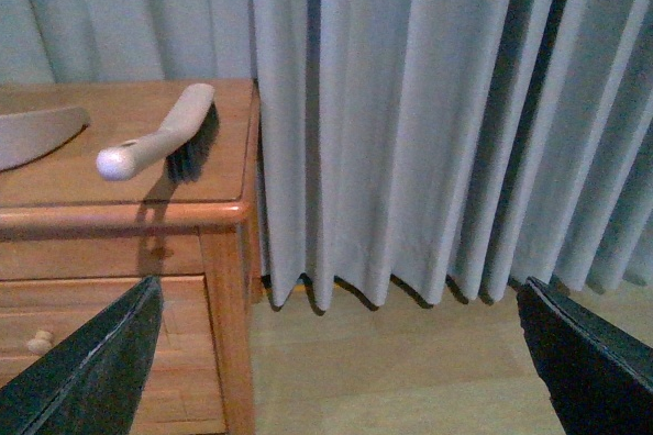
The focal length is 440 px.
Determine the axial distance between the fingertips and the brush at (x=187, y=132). Around 314 millimeters.
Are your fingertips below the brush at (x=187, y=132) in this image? Yes.
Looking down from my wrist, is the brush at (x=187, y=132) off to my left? Yes.
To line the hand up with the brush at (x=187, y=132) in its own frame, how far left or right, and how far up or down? 117 millimeters left, 87 millimeters down.
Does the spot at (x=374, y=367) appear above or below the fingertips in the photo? Below.
